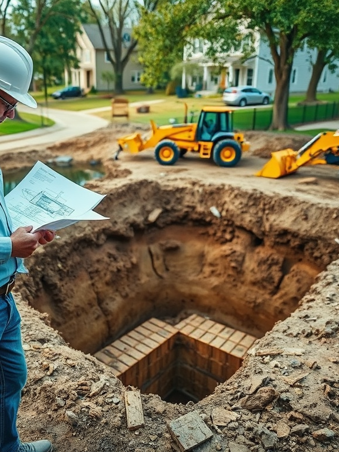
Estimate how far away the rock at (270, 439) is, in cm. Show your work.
Endpoints: (266, 427), (266, 449)
Actual size ≈ 16.2 cm
Size in pixels = 449 - 427 = 22 px
Focal length ≈ 410 px
Distance = focal length * actual size / size in pixels = 410 * 16.2 / 22 = 301.9 cm
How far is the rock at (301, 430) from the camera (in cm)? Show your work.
Endpoints: (291, 429), (308, 429)
Actual size ≈ 13.3 cm
Size in pixels = 308 - 291 = 17 px
Distance = focal length * actual size / size in pixels = 410 * 13.3 / 17 = 320.8 cm
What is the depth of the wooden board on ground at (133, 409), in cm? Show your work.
Endpoints: (132, 389), (136, 429)
Actual size ≈ 32.3 cm
Size in pixels = sqrt((136 - 132)^2 + (429 - 389)^2) = 40 px
Distance = focal length * actual size / size in pixels = 410 * 32.3 / 40 = 331.1 cm
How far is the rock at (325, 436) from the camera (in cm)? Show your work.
Endpoints: (313, 437), (335, 432)
Actual size ≈ 17.0 cm
Size in pixels = sqrt((335 - 313)^2 + (437 - 432)^2) = 23 px
Distance = focal length * actual size / size in pixels = 410 * 17.0 / 23 = 303.0 cm
